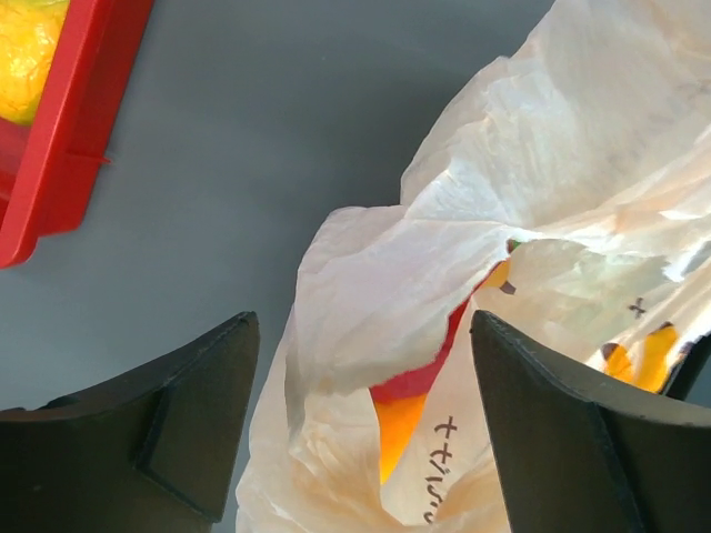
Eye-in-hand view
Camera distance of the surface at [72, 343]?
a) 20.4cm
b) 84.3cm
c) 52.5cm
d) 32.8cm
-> d
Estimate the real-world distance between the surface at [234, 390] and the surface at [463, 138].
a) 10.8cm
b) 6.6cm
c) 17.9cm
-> a
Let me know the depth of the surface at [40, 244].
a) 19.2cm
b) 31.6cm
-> b
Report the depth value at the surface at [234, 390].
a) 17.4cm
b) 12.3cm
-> b
